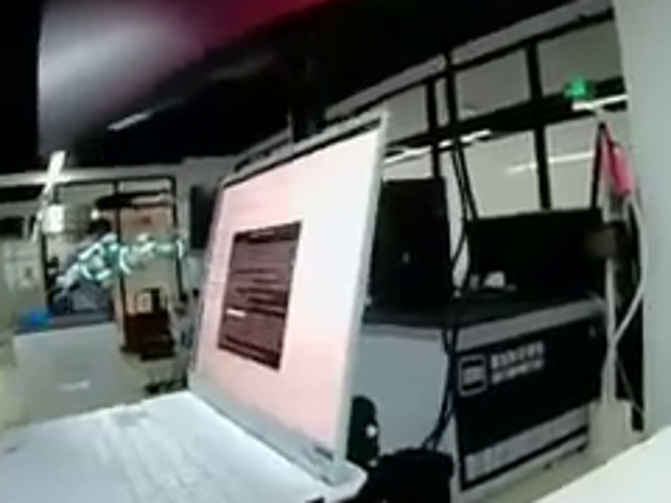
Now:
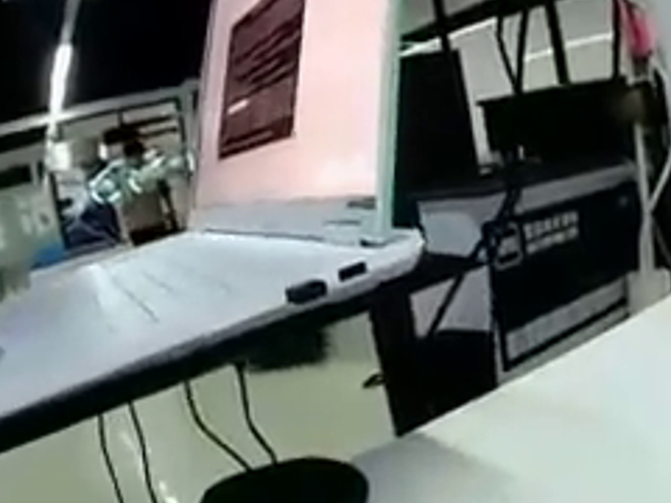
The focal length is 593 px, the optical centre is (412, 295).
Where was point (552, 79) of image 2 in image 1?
[535, 204]
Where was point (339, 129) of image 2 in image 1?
[313, 387]
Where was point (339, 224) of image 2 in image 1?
[308, 458]
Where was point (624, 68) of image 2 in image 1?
[602, 203]
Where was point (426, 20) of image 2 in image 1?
[421, 129]
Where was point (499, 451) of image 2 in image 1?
out of view
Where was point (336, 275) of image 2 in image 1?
out of view
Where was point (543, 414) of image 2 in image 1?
out of view
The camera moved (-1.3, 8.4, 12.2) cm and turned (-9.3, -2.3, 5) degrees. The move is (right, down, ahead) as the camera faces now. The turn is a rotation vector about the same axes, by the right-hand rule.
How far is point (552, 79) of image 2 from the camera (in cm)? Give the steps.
In image 1: (535, 204)
Lens distortion: too large to triangulate
Estimated depth ≈ 344.7 cm
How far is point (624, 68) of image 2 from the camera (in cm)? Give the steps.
In image 1: (602, 203)
Lens distortion: too large to triangulate
Estimated depth ≈ 225.9 cm
